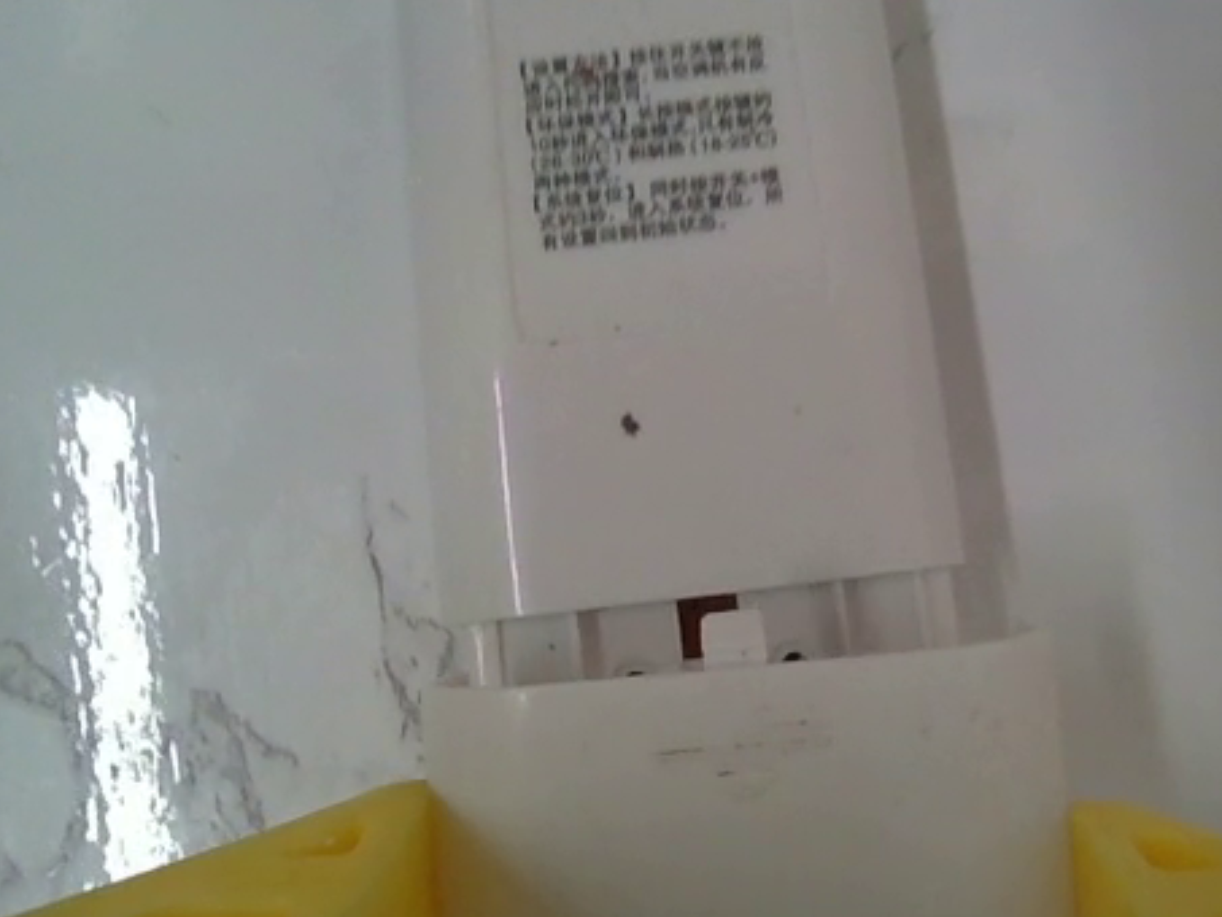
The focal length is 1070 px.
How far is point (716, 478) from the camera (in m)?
0.104
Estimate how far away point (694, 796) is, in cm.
8.4
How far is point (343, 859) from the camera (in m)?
0.077
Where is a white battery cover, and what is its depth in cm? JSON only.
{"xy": [751, 853], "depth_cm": 8.3}
